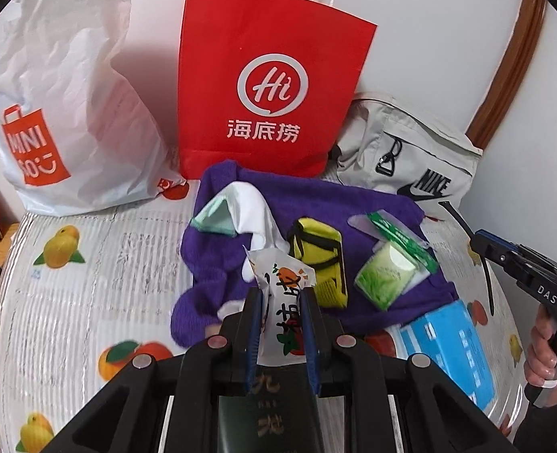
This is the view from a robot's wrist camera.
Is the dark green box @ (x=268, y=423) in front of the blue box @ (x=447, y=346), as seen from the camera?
Yes.
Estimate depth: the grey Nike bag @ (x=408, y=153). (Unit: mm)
348 mm.
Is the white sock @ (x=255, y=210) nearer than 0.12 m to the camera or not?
No.
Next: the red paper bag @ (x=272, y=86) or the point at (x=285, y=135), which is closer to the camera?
The red paper bag @ (x=272, y=86).
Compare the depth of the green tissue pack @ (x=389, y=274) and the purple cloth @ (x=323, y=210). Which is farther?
The purple cloth.
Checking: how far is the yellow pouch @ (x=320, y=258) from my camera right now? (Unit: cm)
28.4 cm.
